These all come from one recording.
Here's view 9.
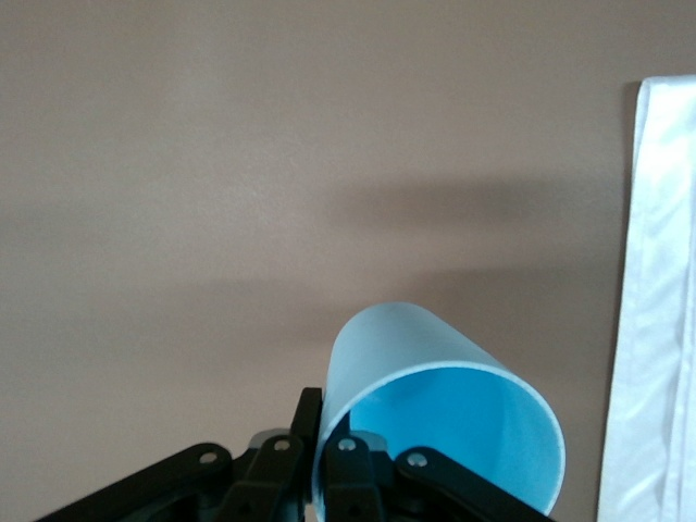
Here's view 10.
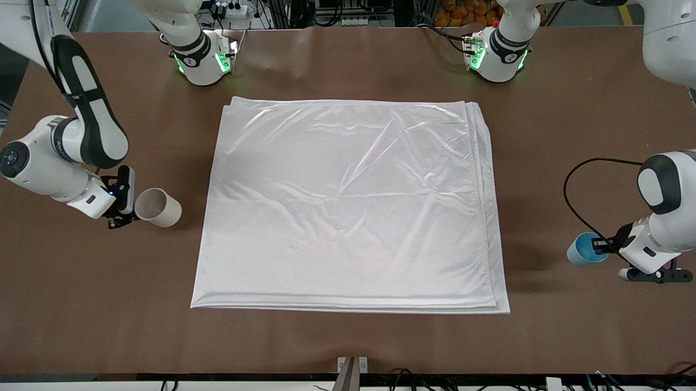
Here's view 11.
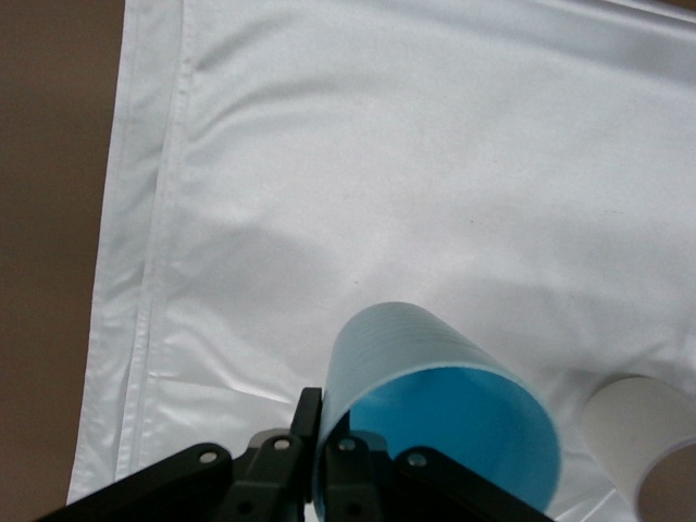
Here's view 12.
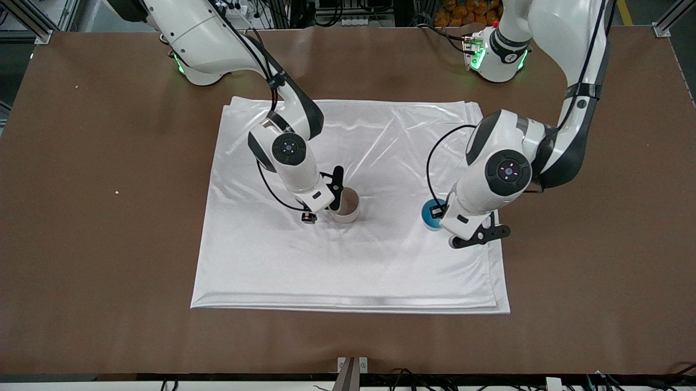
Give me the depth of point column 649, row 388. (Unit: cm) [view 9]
29.9 centimeters
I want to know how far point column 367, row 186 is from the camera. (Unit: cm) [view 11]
32.3 centimeters
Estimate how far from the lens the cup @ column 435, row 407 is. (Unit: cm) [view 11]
20.2 centimeters
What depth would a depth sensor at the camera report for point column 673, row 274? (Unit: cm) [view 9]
28.6 centimeters
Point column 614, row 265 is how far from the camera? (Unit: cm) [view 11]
33.2 centimeters
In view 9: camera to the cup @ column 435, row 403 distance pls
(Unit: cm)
20.4 centimeters
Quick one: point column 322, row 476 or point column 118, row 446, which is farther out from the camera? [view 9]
point column 118, row 446
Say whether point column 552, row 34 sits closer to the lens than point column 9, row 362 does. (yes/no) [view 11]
yes
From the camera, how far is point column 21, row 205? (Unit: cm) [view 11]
33.6 centimeters
